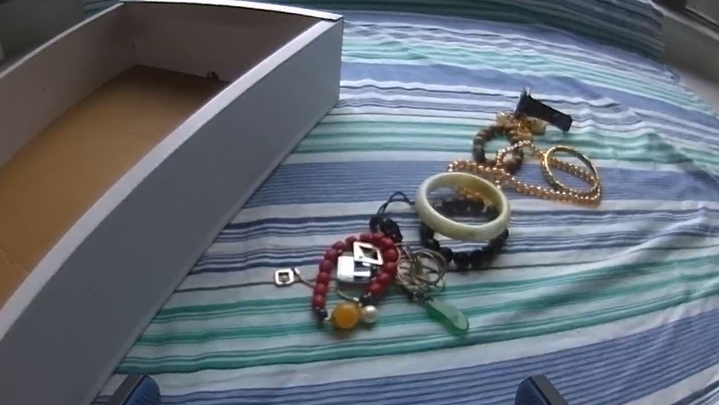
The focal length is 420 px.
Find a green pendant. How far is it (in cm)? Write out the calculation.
Pixel: (451, 316)
Endpoints: (425, 300), (468, 327)
Size in the image = √((468 - 425)² + (327 - 300)²) = 51 px
Actual size ≈ 3.6 cm
Distance = focal length · actual size / size in the image = 420 · 3.6 / 51 = 29.6 cm
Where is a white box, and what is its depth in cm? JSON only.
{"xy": [51, 346], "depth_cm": 18.5}
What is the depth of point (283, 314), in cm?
28.1
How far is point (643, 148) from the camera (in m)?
0.435
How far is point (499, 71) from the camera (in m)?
0.522
